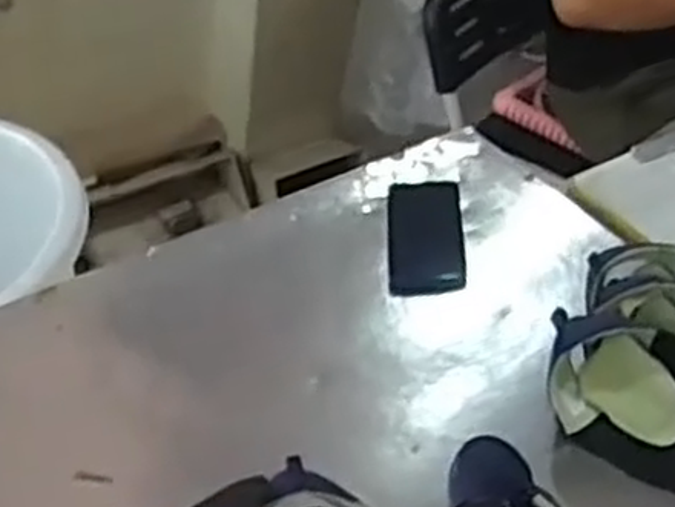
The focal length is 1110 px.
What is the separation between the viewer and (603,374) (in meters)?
0.92

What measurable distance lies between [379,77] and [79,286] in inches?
55.03

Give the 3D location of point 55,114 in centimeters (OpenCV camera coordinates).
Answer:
(-53.1, -26.4, 214.7)

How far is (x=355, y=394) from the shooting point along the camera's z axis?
1.03m

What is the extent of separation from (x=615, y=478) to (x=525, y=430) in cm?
8.4

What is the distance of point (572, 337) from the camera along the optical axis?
0.95 meters

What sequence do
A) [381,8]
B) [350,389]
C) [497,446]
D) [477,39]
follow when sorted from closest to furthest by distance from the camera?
1. [497,446]
2. [350,389]
3. [477,39]
4. [381,8]

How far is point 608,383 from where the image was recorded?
92.1 centimetres

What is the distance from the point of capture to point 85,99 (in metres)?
2.14

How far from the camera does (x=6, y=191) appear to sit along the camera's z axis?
5.128 feet

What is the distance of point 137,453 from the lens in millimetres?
995

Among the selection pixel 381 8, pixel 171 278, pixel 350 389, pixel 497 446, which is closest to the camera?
pixel 497 446

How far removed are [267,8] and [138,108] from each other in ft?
1.20

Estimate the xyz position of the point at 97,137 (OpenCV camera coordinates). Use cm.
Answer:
(-47.8, -23.2, 226.1)

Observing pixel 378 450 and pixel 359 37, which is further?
pixel 359 37

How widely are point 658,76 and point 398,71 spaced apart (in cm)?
81.3

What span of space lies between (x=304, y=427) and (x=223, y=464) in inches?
3.15

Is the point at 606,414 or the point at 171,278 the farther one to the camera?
the point at 171,278

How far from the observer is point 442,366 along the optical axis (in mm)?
1007

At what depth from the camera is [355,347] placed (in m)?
1.08

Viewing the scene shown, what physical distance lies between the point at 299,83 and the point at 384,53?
7.54 inches

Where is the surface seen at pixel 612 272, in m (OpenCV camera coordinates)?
(0.260, 0.018, 1.028)
